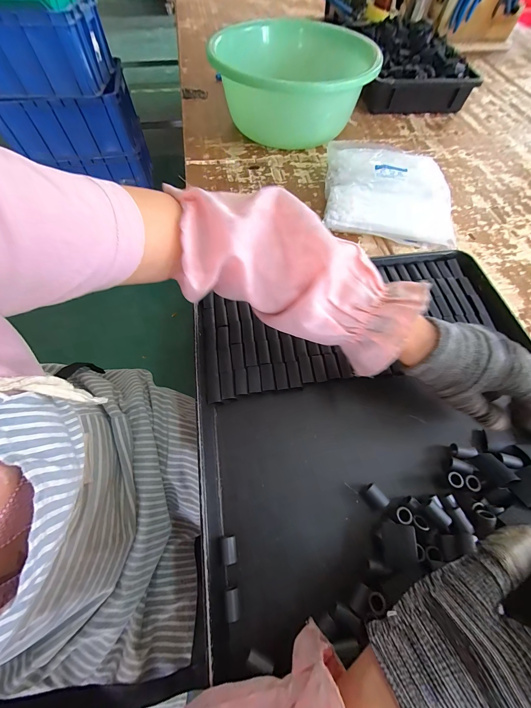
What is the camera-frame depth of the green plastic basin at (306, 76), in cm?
54.3
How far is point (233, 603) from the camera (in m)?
0.214
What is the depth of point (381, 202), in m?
0.444
